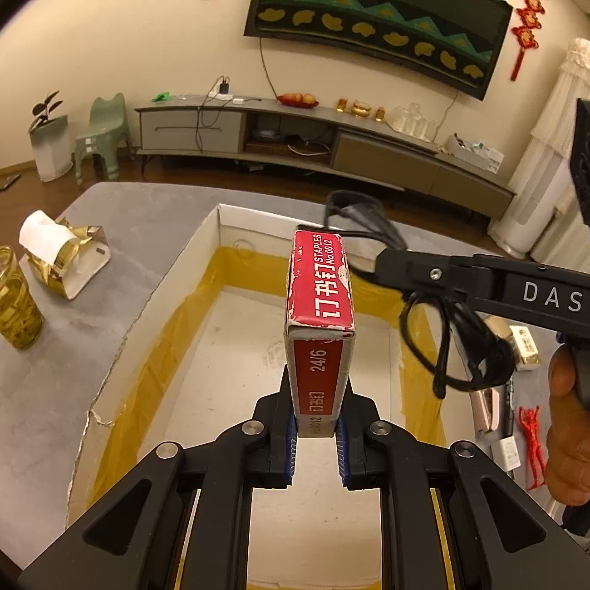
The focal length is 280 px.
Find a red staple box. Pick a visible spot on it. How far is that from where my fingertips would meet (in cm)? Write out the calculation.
Where the fingertips would meet: pixel (311, 374), depth ~ 13.1 cm
Red staple box: pixel (321, 327), depth ~ 5.8 cm
Ahead = object depth - fingertip depth = 5.8 - 13.1 = -7.3 cm
Right of the fingertips ~ 0.2 cm
Down from the fingertips ~ -2.9 cm
Distance = sqrt(ahead**2 + right**2 + down**2) = sqrt((-7.3)**2 + 0.2**2 + (-2.9)**2) = 7.9 cm
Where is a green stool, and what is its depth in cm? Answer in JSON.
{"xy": [103, 132], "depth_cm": 106.3}
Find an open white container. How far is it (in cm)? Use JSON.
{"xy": [207, 254], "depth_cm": 24.7}
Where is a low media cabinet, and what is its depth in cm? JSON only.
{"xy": [316, 136], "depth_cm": 146.8}
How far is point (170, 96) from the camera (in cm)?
114.2
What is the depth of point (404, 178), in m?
1.333
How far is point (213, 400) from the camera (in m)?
0.240
